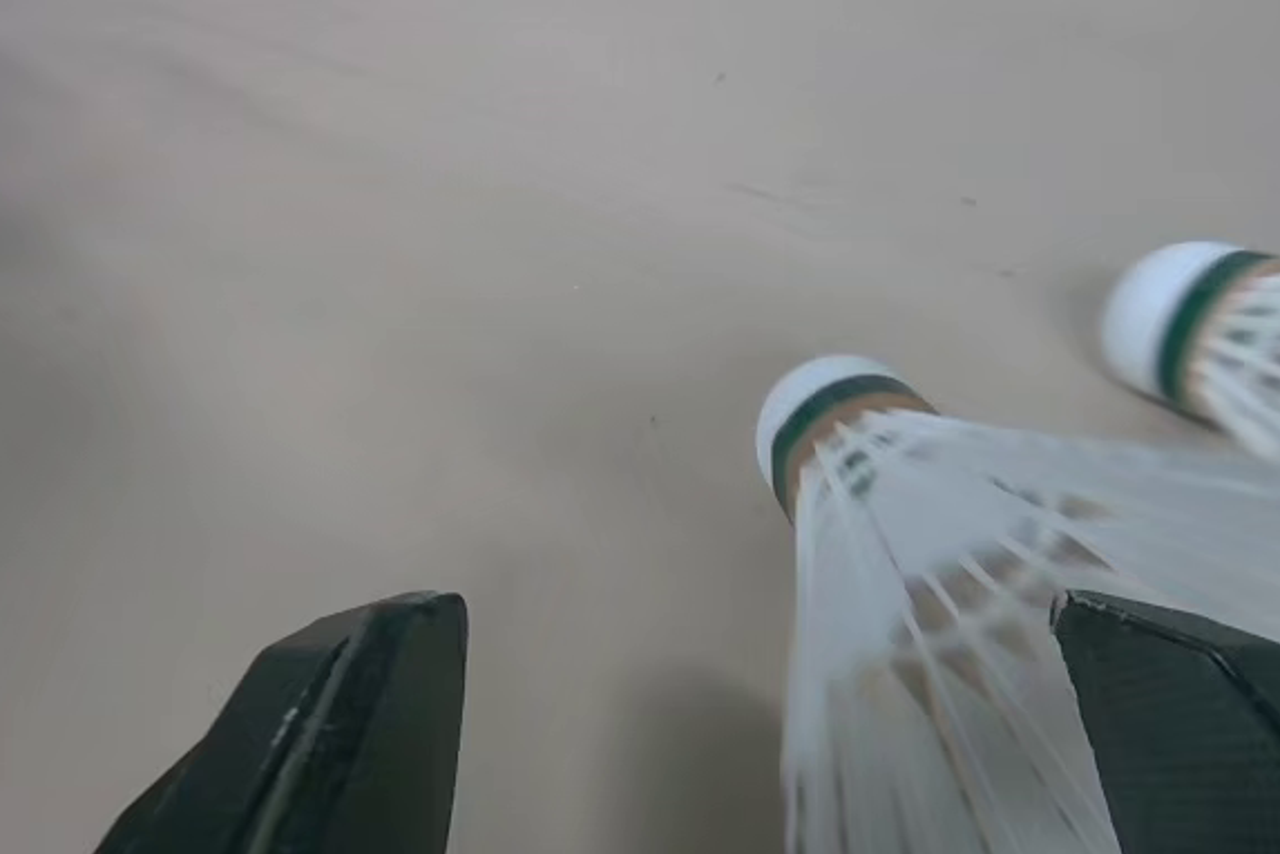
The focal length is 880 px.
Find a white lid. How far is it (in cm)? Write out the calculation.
Location: (1142, 307)
Endpoints: (1118, 377), (1192, 241)
Span in pixels = √((1192 − 1118)² + (377 − 241)²) = 155 px
Real span ≈ 2.8 cm
Depth = focal length × real span / span in pixels = 880 × 2.8 / 155 = 15.9 cm
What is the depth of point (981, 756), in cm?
10.8
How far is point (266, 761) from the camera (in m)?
0.061
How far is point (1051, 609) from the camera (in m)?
0.109
